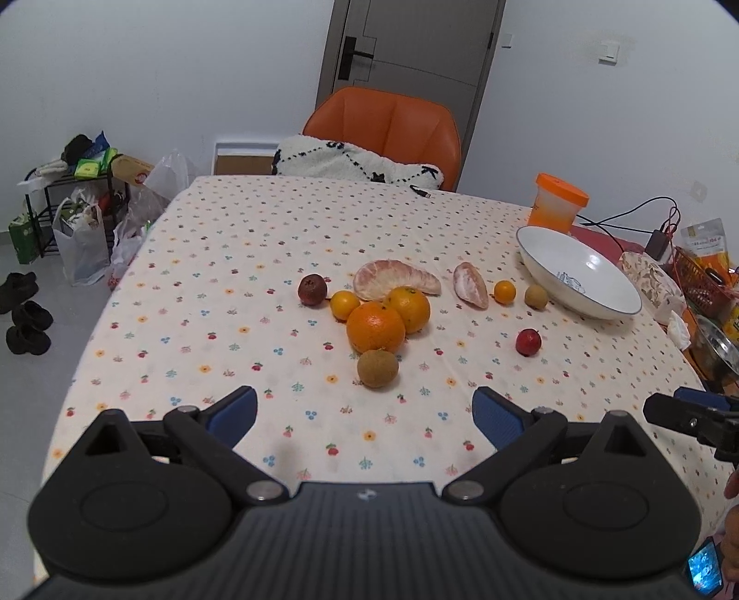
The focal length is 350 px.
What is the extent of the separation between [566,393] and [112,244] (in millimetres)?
1790

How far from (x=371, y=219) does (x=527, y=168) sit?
47.79 inches

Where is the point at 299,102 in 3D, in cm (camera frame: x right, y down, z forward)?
(-32.0, -99.4, 142.1)

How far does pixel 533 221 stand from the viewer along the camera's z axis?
1.765ft

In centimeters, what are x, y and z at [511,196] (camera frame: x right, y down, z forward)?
(67.0, -52.0, 143.4)

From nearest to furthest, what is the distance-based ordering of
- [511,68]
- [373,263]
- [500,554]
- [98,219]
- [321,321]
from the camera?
[500,554] → [321,321] → [373,263] → [98,219] → [511,68]

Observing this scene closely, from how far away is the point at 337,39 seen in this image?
123.6 centimetres

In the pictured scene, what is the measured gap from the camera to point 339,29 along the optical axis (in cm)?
120.3

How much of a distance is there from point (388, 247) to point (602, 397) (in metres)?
0.280

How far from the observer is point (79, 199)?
1.149 metres

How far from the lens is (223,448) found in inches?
2.89

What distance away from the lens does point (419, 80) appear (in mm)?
1445

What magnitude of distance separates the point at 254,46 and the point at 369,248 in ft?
4.883

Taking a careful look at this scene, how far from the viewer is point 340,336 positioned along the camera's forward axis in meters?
0.263

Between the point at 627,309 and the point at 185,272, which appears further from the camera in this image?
the point at 627,309

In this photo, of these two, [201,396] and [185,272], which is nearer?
[201,396]

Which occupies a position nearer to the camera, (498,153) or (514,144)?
(514,144)

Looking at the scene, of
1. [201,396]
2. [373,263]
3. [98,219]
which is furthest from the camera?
[98,219]

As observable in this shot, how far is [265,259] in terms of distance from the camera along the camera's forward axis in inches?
12.81

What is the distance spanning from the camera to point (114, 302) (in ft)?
0.780

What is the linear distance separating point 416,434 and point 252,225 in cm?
29.7

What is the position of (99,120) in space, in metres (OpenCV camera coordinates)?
(-1.343, -0.951, 1.139)

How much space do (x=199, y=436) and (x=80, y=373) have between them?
0.188 metres
